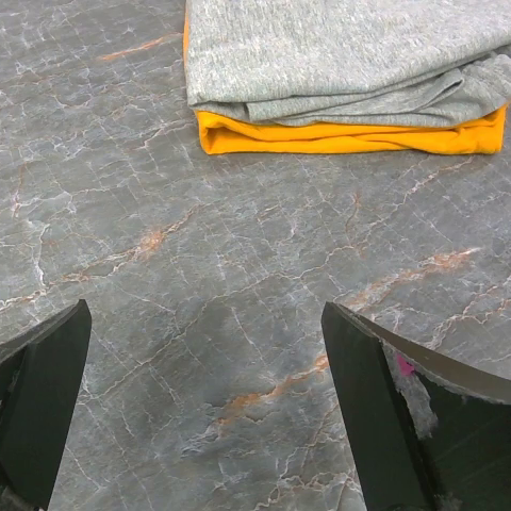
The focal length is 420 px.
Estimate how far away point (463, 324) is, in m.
0.211
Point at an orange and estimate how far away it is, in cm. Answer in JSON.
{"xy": [342, 137], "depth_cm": 26.1}
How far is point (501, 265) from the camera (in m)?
0.228
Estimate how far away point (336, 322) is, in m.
0.137
